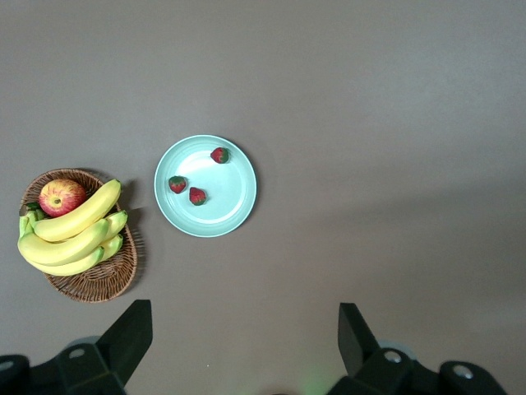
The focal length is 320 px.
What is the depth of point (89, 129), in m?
0.62
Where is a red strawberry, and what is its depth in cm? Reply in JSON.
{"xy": [219, 154], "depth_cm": 59.2}
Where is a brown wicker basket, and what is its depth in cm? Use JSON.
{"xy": [108, 279], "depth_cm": 66.7}
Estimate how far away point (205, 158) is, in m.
0.63
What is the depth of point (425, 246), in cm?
64.9
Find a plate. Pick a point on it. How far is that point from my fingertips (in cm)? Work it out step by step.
Where the fingertips would meet: pixel (245, 321), depth ≈ 16.4 cm
Plate: pixel (227, 183), depth ≈ 63.2 cm
Forward = object depth - fingertip depth = 63.2 - 16.4 = 46.8 cm
Right of the fingertips ≈ -6.6 cm
Down from the fingertips ≈ -9.8 cm
Straight-line distance = √(forward² + right² + down²) = √(46.8² + (-6.6)² + (-9.8)²) = 48.3 cm
